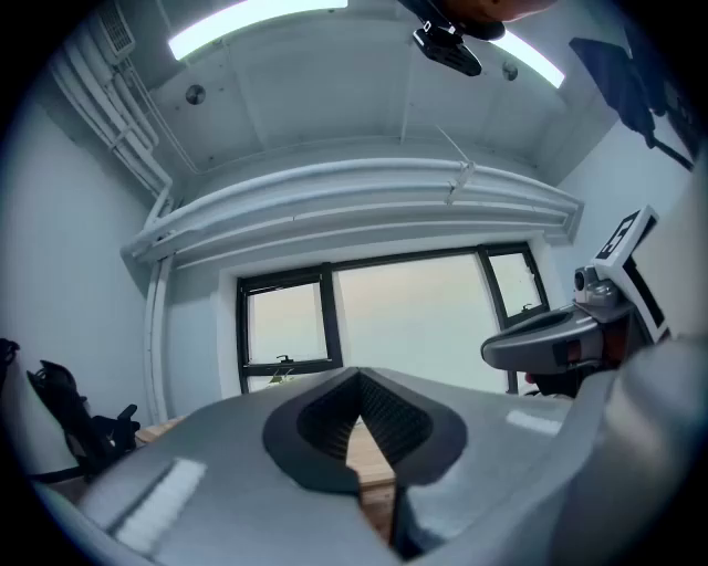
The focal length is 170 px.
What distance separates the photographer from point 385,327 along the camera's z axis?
1.348 meters

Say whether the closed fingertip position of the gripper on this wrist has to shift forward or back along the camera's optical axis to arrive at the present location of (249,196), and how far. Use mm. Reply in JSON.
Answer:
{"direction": "forward", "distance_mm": 699}

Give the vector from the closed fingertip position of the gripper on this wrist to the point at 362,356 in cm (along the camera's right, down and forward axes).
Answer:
(2.8, 51.6, 118.1)

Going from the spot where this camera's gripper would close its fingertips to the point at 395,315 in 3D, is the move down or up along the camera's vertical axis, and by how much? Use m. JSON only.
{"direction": "down", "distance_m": 0.194}

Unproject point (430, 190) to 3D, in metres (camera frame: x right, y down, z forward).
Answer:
(0.494, -0.649, 0.990)

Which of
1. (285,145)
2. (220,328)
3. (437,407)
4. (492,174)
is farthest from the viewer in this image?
(285,145)

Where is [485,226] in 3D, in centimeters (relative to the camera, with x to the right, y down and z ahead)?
(115.5, -54.9, 125.7)

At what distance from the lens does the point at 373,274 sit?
4.824 ft

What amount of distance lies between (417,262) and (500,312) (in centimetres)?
94.1

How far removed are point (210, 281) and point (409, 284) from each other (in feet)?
5.628

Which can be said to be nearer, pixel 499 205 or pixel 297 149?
pixel 499 205

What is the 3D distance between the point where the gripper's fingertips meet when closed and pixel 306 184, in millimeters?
1010

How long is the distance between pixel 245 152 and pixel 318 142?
805 mm

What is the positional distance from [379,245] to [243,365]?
1515mm

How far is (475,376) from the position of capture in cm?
118.8

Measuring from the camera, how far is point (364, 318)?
54.10 inches

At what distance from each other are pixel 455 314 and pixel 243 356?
1.875 m

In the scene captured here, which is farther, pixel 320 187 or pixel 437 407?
pixel 320 187

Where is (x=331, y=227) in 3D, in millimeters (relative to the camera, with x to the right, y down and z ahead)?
(-204, -456, 1237)

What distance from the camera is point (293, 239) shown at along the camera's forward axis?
1.213 m

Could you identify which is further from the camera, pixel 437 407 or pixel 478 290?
pixel 478 290

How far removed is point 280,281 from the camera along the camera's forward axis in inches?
55.21

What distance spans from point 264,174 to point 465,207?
6.058 feet

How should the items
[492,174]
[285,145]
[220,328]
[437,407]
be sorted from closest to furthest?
[437,407]
[492,174]
[220,328]
[285,145]

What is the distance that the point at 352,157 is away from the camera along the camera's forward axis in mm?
1370

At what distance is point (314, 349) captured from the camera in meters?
1.297

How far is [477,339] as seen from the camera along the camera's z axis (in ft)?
4.193
